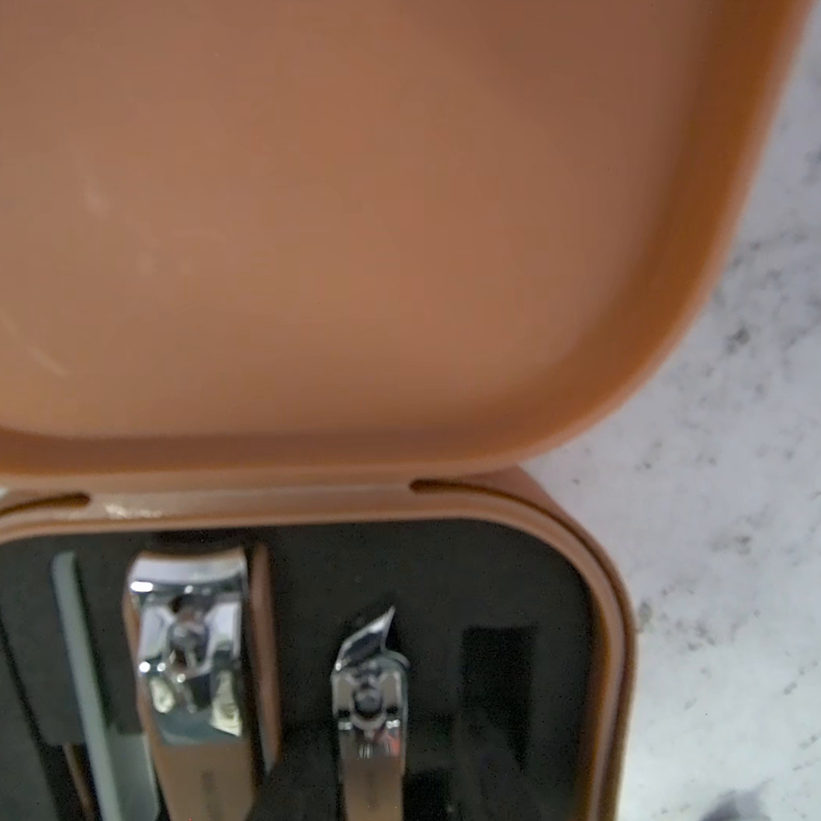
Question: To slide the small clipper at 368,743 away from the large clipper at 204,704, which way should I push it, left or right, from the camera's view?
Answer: Right.

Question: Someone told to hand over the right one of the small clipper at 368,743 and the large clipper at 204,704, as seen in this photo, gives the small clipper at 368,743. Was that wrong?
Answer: No.

